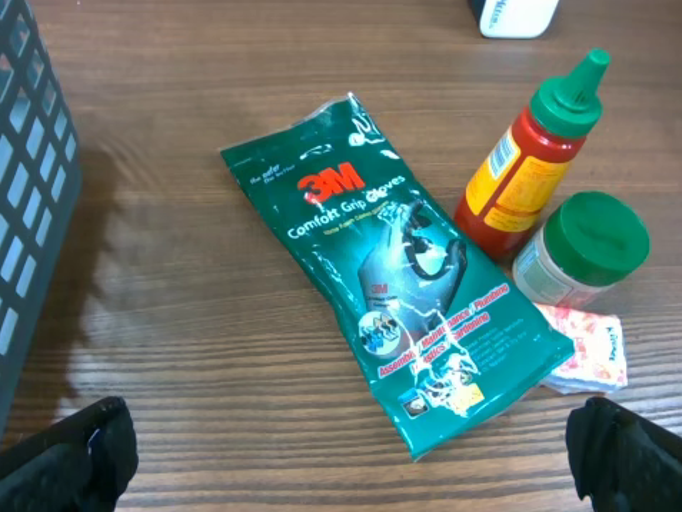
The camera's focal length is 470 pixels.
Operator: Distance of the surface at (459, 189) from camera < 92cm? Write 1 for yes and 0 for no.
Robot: 1
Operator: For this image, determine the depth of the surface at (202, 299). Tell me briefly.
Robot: 35.1cm or so.
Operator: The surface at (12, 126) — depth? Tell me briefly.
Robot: Roughly 26.5cm from the viewpoint.
